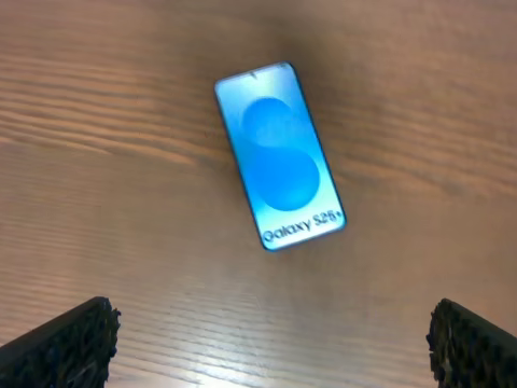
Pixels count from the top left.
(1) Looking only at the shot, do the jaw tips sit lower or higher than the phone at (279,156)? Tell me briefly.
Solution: In the shot, the jaw tips appear lower than the phone at (279,156).
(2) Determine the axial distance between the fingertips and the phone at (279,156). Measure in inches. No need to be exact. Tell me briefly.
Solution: The along-axis distance from the fingertips to the phone at (279,156) works out to 8 inches.
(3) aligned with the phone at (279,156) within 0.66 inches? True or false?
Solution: False
